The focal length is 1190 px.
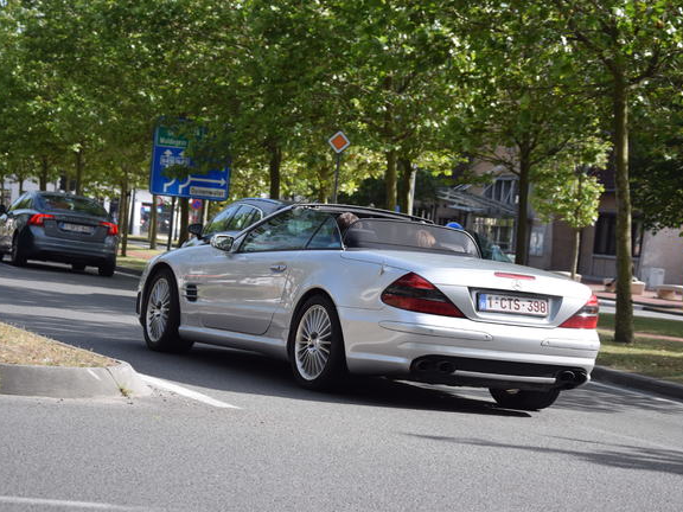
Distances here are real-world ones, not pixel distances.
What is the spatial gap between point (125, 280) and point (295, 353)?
16345 millimetres

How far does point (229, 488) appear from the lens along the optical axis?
214 inches

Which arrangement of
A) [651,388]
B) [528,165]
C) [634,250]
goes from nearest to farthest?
[651,388]
[528,165]
[634,250]

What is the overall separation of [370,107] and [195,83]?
5.61 m

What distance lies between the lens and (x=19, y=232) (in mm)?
23547

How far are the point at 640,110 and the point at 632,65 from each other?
171cm

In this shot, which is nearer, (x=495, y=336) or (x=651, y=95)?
(x=495, y=336)

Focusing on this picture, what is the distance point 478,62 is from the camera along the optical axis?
1796cm

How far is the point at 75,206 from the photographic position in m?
23.9

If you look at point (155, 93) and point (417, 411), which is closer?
point (417, 411)

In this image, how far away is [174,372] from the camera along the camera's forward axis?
9.51 meters

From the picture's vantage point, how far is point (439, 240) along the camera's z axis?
9668mm

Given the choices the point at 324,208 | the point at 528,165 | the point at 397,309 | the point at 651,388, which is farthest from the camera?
the point at 528,165

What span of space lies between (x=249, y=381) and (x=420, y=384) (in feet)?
5.82

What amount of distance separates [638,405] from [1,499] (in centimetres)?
747

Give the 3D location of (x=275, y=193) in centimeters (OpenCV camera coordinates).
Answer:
(-167, -158, 3026)

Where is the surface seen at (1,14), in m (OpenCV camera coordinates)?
(-15.48, -11.00, 54.42)

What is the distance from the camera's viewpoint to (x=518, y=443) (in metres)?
7.47

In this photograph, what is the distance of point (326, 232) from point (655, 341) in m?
11.5

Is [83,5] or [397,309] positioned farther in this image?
[83,5]

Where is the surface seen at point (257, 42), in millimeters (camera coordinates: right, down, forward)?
(-1782, -4562, 25431)

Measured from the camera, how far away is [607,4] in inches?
617

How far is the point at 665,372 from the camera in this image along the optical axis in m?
13.8
